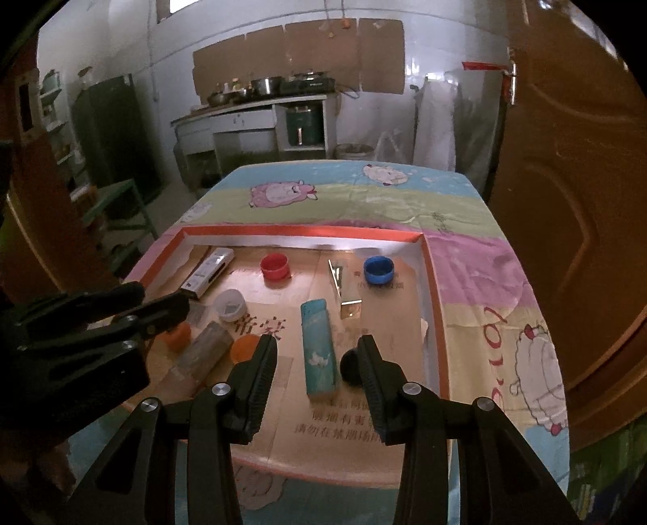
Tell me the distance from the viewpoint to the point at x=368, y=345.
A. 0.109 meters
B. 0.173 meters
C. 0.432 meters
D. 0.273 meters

A

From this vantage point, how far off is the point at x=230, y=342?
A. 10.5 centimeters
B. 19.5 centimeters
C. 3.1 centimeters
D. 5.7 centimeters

B

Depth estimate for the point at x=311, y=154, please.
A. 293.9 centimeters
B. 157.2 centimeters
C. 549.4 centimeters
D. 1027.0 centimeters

B

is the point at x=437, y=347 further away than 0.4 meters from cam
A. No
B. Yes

A

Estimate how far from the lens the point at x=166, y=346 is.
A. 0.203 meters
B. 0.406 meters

A

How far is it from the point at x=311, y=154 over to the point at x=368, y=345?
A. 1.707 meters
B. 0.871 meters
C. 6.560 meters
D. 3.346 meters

A

